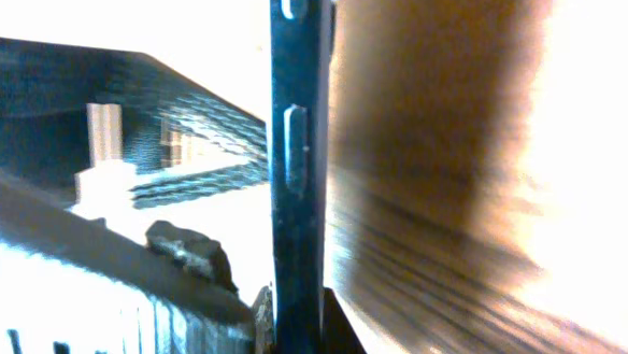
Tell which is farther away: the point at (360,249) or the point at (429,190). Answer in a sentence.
Between the point at (360,249) and the point at (429,190), the greater distance from the camera belongs to the point at (360,249).
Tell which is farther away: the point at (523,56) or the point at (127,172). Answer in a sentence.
Between the point at (523,56) and the point at (127,172), the greater distance from the camera belongs to the point at (127,172).
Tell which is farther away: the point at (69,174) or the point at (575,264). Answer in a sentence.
Between the point at (69,174) and the point at (575,264), the greater distance from the camera belongs to the point at (69,174).
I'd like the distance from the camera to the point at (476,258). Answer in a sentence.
The depth of the point at (476,258) is 3.2 in.
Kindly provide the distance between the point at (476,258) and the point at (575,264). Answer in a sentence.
Between the point at (476,258) and the point at (575,264), the distance is 0.8 in.
